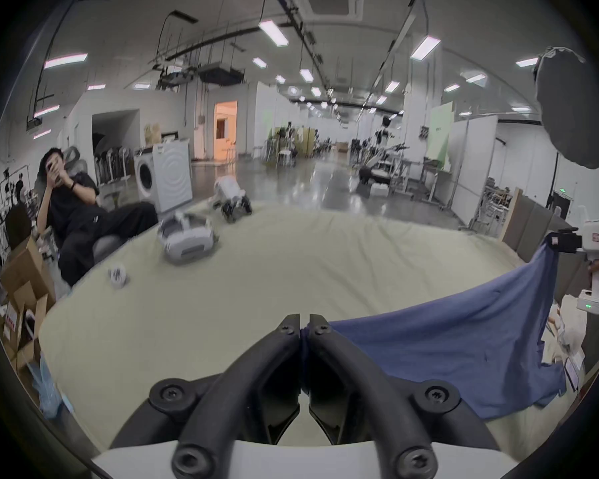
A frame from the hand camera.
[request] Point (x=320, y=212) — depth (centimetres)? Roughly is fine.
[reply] 93
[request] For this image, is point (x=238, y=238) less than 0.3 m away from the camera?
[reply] No.
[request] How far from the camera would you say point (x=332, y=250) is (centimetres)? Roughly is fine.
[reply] 63
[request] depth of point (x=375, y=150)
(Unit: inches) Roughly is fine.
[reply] 141
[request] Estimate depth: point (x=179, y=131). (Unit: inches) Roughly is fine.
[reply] 208
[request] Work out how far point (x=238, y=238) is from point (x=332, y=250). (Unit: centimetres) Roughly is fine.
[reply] 34
